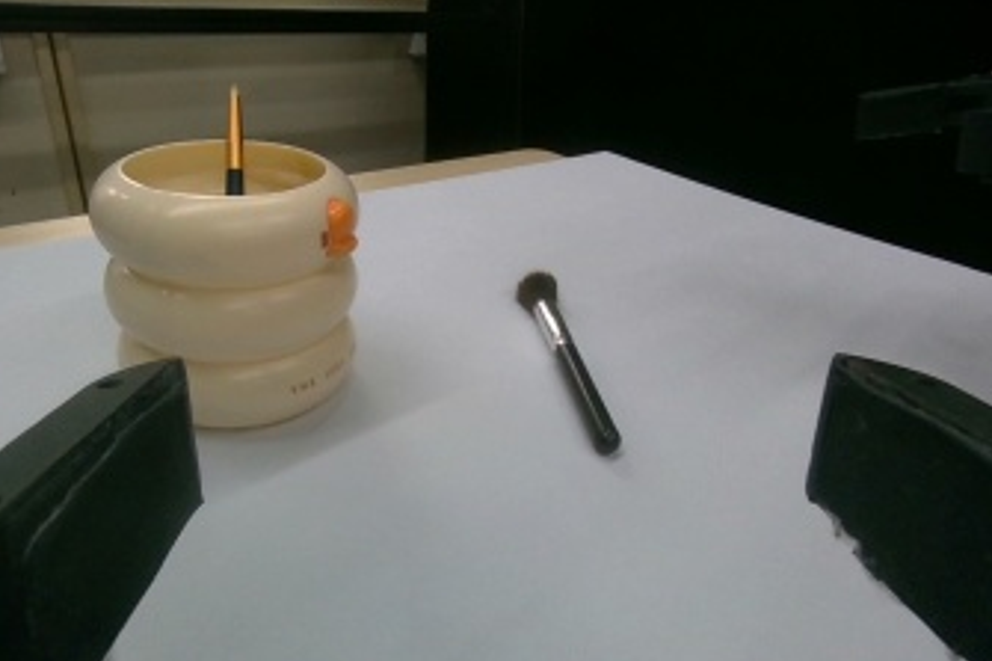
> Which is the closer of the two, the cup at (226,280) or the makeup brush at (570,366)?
The cup
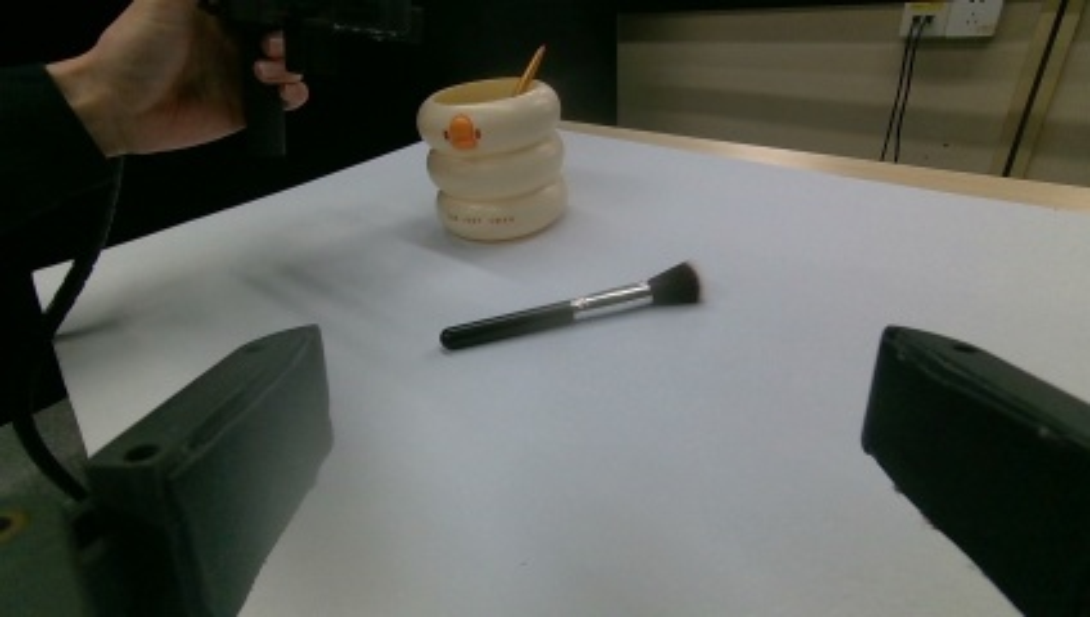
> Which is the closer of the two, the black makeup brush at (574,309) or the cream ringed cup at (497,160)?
The black makeup brush
